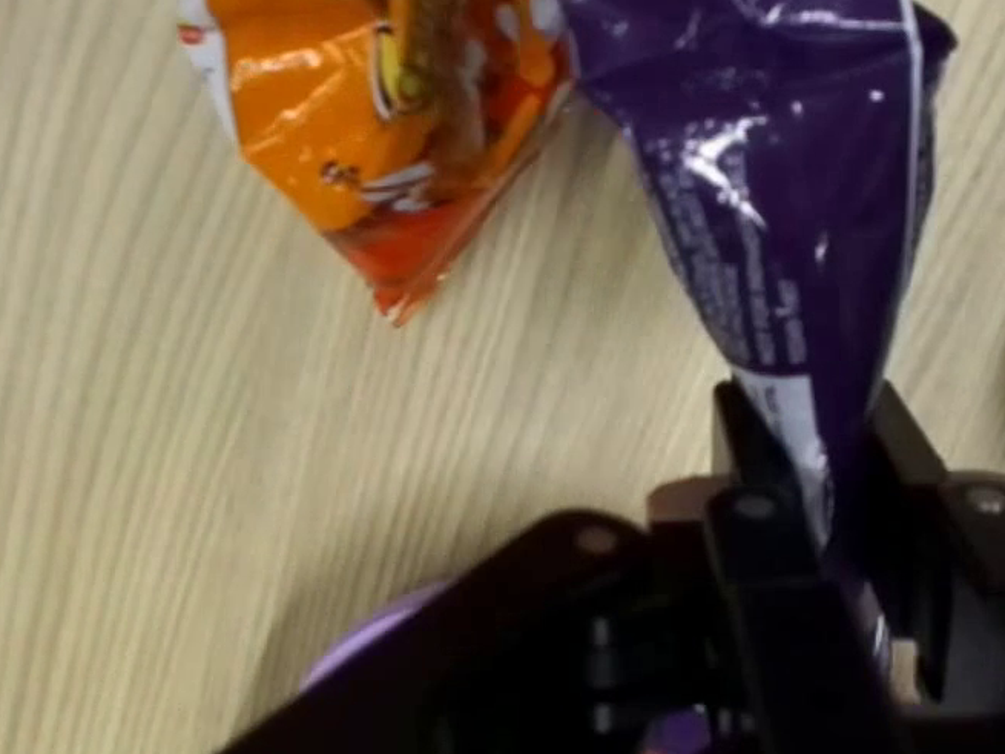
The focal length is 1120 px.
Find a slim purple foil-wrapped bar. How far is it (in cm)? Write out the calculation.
Location: (760, 54)
Edge pixels: (665, 241), (932, 122)
Size in the image = sqrt((932 - 665)^2 + (241 - 122)^2) = 292 px
True size: about 3.5 cm
Depth = focal length * true size / size in the image = 1120 * 3.5 / 292 = 13.4 cm
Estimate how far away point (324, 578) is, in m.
0.300
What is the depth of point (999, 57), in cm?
25.9
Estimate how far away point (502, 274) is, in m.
0.273
